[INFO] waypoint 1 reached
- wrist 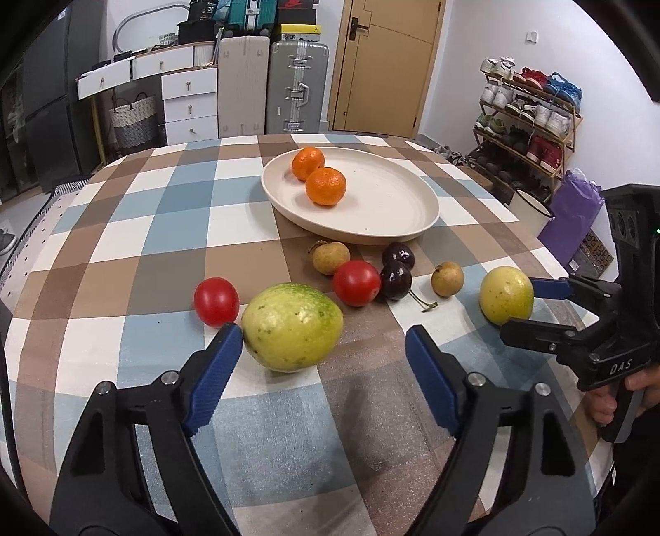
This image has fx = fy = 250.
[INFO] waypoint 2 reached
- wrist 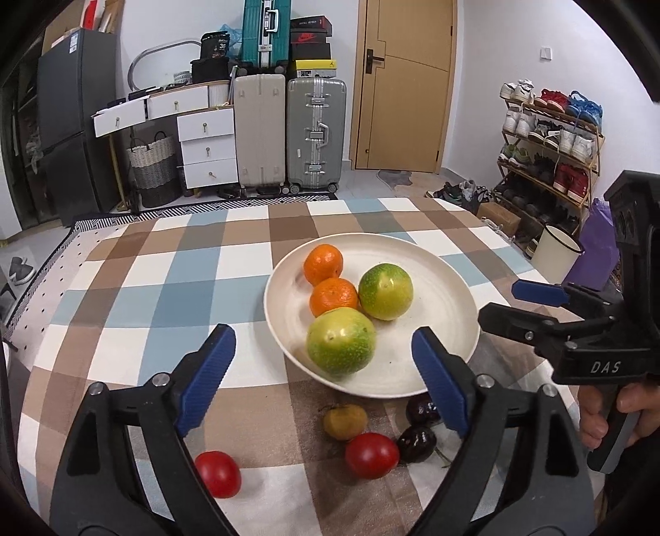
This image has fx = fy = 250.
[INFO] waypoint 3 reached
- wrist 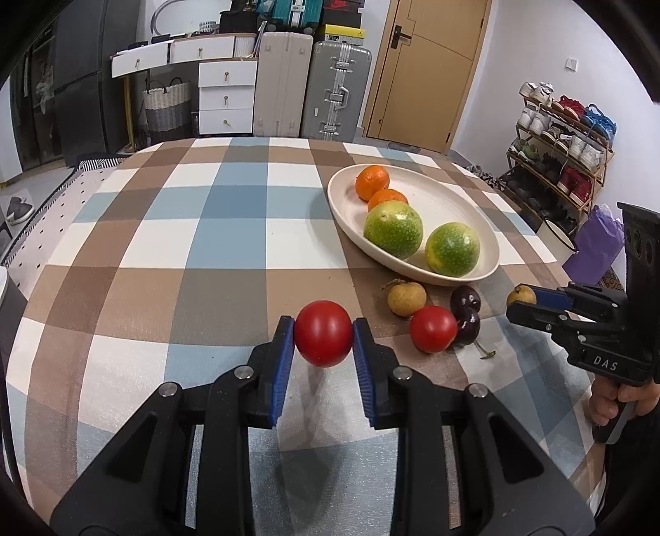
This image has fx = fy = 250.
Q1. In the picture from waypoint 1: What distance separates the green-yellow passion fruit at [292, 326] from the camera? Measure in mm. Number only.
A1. 110

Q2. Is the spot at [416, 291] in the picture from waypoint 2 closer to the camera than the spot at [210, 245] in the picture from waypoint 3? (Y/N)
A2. N

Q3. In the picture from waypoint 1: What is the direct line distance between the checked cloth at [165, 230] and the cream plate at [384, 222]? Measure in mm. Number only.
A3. 219

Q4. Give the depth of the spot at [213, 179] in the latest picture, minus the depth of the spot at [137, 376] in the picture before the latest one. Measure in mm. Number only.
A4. 117

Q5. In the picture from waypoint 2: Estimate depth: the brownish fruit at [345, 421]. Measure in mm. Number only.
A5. 130

